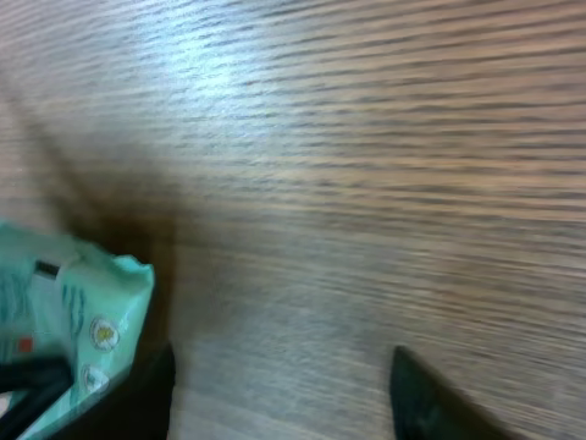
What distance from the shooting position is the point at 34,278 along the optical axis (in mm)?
139

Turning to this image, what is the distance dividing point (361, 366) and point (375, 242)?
0.04 m

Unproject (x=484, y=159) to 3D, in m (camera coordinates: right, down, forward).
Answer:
(0.045, -0.014, 0.094)

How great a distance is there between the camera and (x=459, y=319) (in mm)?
107

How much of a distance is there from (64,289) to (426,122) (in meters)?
0.13

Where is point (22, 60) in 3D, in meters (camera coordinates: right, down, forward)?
(-0.107, -0.063, 0.152)

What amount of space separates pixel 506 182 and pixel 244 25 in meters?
0.08

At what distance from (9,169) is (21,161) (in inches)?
0.45

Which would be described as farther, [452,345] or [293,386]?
[293,386]

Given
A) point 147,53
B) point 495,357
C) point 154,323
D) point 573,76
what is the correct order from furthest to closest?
point 154,323, point 147,53, point 495,357, point 573,76

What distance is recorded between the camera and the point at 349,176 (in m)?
0.11

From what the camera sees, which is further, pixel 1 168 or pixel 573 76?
pixel 1 168

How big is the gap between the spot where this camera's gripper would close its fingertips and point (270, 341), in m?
0.04

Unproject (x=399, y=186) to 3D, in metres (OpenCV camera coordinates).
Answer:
(0.028, -0.009, 0.104)

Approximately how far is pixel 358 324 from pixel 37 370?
120 millimetres

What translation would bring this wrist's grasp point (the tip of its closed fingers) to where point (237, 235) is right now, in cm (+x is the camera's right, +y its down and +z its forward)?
(-1.5, -3.0, 3.6)

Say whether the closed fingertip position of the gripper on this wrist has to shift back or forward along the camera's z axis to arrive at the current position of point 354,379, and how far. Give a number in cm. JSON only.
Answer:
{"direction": "forward", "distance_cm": 3.2}

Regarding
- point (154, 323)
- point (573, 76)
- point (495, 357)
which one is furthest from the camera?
point (154, 323)

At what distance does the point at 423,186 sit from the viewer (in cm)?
10.2

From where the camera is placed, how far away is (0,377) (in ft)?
0.45

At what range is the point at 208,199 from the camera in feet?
0.43

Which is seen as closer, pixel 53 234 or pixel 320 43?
pixel 320 43

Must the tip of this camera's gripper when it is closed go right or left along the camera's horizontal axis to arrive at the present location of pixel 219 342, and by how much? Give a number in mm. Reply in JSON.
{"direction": "left", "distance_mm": 25}

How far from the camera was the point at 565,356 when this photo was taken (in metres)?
0.10

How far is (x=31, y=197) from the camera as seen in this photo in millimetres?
174

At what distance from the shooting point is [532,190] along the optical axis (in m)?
0.09

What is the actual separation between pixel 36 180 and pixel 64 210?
0.02m
